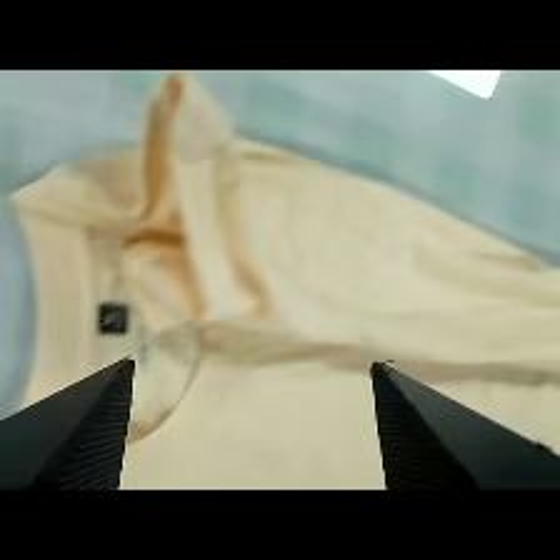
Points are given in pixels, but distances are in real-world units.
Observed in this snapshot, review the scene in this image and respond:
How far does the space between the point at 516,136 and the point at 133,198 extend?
311 millimetres

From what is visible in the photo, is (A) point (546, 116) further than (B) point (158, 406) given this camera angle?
Yes

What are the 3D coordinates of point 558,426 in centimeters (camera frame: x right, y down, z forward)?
(25.2, 11.6, 50.8)

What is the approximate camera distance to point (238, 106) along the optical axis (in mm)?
355

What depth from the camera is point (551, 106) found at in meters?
0.48

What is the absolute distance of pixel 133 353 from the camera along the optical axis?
331mm

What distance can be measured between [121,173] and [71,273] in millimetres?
60

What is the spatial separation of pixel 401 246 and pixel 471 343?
0.326ft

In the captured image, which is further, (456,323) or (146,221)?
(456,323)

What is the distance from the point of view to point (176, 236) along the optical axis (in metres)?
0.33

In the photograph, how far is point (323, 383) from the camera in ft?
1.30

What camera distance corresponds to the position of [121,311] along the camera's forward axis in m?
0.33

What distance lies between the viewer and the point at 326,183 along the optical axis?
386 millimetres

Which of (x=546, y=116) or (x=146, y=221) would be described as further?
(x=546, y=116)

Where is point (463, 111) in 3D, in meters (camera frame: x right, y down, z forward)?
(0.148, -0.131, 0.439)

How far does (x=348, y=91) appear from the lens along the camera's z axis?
39.1cm

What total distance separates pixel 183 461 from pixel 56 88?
8.59 inches

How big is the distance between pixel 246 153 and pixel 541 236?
27.3 centimetres

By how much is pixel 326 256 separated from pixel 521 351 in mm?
202

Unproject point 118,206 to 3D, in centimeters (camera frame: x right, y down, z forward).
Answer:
(-7.6, -4.5, 32.0)

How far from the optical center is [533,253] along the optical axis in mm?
484
